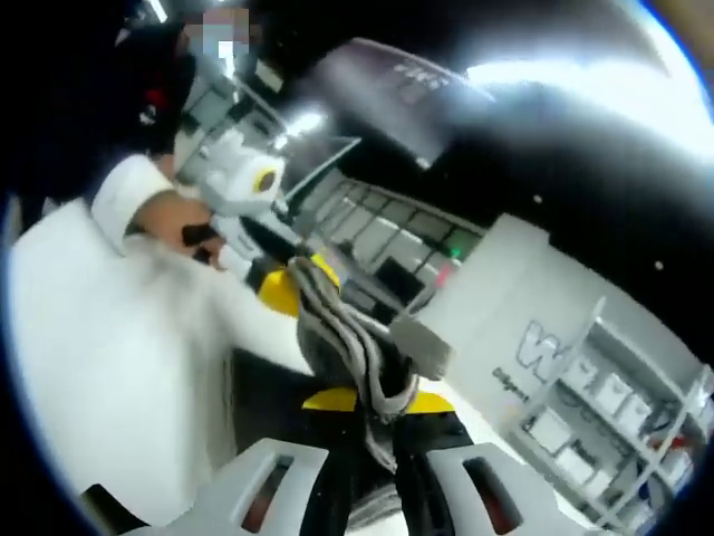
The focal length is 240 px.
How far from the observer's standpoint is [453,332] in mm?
2483

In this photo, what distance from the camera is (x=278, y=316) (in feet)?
1.203

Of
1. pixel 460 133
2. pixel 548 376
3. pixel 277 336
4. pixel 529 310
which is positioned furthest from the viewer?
pixel 529 310

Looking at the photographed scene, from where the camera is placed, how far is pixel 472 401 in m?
2.129

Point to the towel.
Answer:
(345, 328)

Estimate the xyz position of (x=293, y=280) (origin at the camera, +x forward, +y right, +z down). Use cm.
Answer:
(19.6, -6.6, 0.2)

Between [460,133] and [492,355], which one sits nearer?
[460,133]

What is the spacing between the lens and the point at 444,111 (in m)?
0.500

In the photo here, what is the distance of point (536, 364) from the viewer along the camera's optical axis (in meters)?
1.901

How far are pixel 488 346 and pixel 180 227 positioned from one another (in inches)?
106.97

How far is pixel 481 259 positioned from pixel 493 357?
115.9cm

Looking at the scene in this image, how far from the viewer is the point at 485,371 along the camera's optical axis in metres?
2.207

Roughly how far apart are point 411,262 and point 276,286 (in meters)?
3.875

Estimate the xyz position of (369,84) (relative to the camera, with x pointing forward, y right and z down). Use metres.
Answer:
(0.536, -0.004, -0.584)

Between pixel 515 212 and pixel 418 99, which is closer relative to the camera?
pixel 418 99

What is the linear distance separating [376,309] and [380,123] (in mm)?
2285

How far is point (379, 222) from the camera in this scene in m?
4.840

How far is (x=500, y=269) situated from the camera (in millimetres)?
2459
